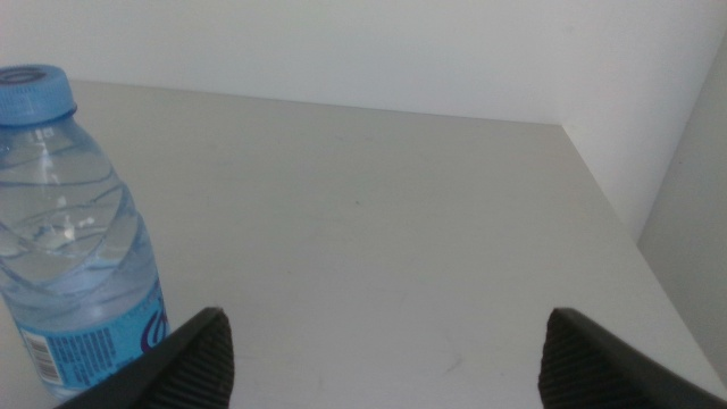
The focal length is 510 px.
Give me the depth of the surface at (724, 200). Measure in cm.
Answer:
about 54.2 centimetres
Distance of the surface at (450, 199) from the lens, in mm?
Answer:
about 459 millimetres
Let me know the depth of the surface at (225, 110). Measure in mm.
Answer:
about 594 millimetres
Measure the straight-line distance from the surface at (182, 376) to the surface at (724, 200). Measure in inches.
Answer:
about 24.3 inches
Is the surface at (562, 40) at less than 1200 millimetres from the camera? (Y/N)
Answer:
Y
